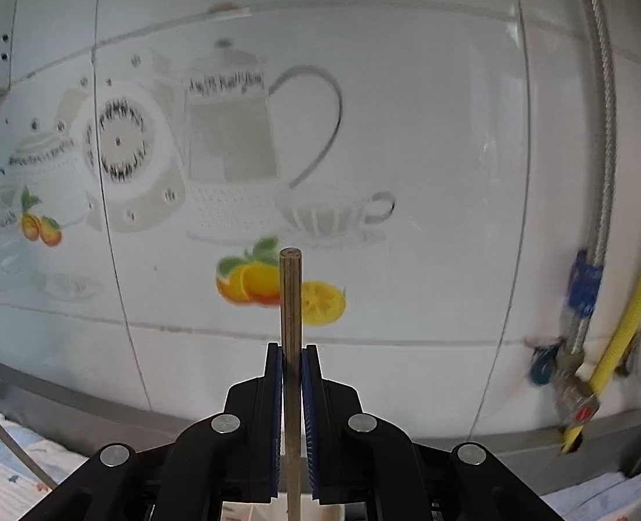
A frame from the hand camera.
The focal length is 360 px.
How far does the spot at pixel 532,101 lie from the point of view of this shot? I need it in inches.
7.9 in
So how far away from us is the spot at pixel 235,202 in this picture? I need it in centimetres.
24.7 cm
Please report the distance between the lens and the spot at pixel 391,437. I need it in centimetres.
7.4 cm
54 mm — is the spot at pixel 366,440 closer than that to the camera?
no
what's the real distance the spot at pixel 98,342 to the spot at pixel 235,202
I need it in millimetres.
216 mm
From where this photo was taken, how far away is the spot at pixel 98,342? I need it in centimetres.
30.7 cm
